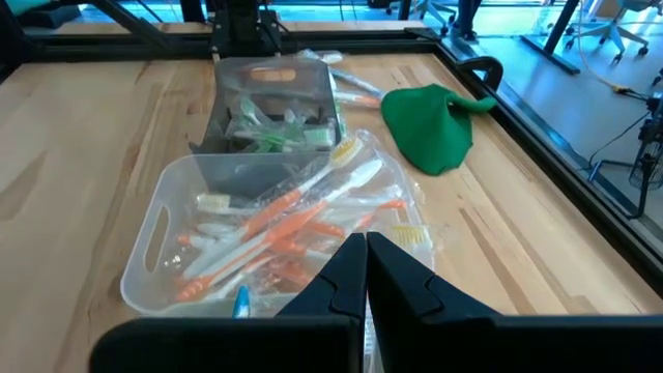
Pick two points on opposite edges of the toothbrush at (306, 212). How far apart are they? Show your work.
Actual size ≈ 18.7 cm
Edge pixels: (176, 299), (381, 163)
Size in pixels = sqrt((381 - 176)^2 + (299 - 163)^2) = 246 px
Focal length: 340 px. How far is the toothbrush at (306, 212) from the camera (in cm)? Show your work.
Depth = focal length * actual size / size in pixels = 340 * 18.7 / 246 = 25.8 cm
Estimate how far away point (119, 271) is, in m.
0.29
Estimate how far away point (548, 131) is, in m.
2.14
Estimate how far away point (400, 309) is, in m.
0.07
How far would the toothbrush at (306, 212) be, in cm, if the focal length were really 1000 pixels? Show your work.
Depth = focal length * actual size / size in pixels = 1000 * 18.7 / 246 = 76.0 cm
